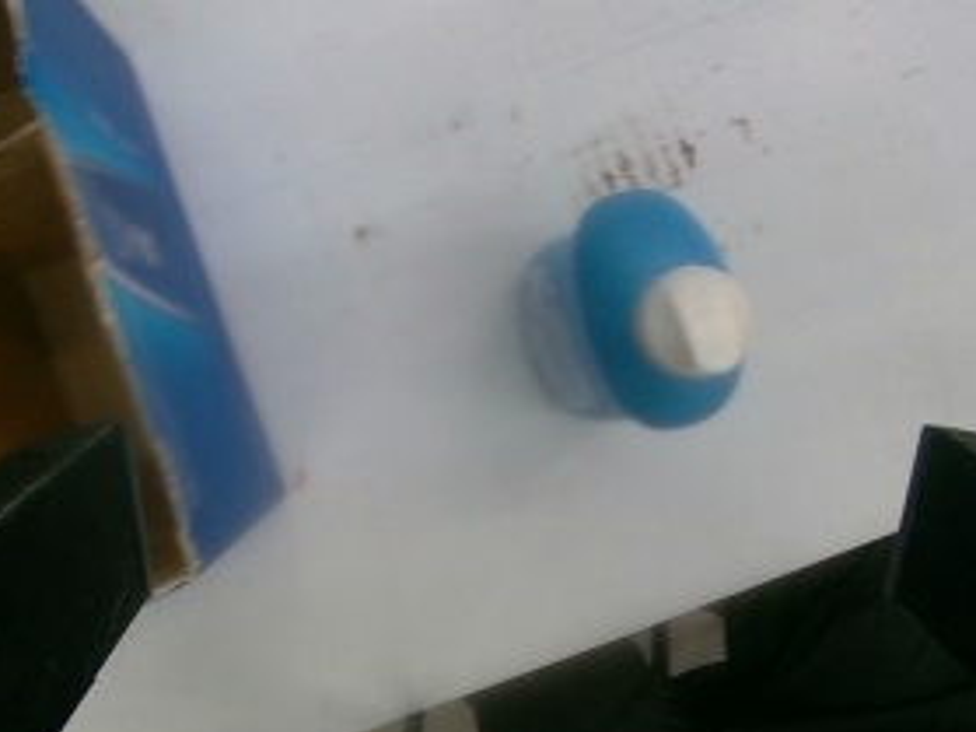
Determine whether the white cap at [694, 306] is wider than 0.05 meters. Nope.
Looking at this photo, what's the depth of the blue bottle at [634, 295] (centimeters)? Its depth is about 23.5 centimeters.
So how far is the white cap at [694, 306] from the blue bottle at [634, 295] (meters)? 0.023 meters
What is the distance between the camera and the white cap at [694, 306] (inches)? 8.6 inches.
